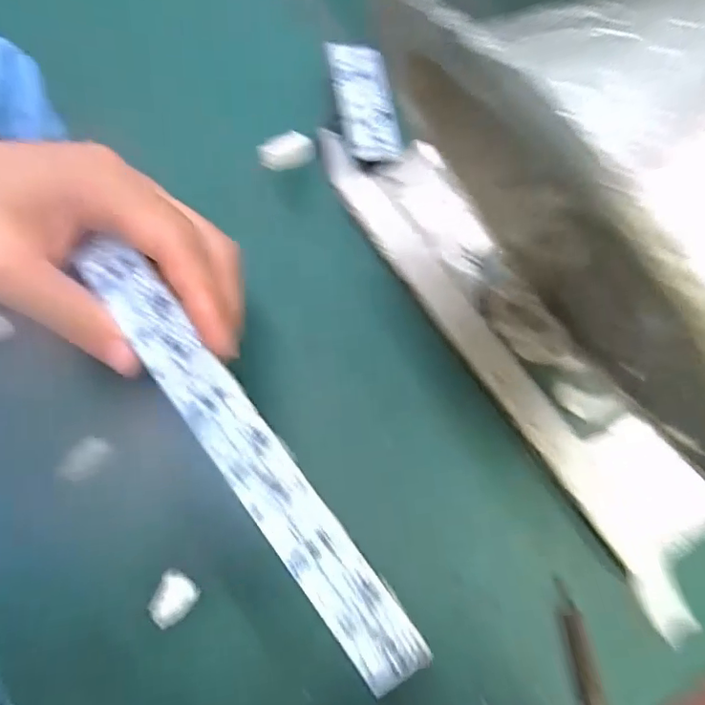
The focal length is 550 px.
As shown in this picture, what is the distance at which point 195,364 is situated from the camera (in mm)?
206

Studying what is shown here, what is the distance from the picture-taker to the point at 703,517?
23.0cm

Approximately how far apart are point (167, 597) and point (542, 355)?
190 millimetres

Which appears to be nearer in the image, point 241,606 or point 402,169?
point 241,606

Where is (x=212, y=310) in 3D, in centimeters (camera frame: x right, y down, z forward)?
(-4.9, -1.5, 19.4)

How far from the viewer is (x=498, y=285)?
260 mm

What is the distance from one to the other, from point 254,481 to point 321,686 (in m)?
0.102

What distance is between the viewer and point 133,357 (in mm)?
214

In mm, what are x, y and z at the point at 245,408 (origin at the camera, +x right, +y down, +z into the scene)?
(-39, 20, 201)

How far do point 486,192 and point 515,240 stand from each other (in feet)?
0.079

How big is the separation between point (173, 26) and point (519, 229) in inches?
17.84

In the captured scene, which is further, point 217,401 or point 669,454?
point 669,454

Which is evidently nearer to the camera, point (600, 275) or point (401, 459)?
point (600, 275)

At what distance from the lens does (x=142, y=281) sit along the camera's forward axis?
0.213m

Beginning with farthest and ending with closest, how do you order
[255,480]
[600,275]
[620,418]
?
[620,418]
[600,275]
[255,480]

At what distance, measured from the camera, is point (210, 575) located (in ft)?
0.801

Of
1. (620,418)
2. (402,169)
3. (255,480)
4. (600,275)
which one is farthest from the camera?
(402,169)

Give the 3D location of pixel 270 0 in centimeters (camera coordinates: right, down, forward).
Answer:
(-7.0, -30.4, 47.8)

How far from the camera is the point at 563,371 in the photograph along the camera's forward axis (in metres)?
0.253

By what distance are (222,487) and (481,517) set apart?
0.382 feet

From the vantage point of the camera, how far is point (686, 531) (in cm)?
23.0

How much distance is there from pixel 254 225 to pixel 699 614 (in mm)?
272

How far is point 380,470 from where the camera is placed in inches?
10.46
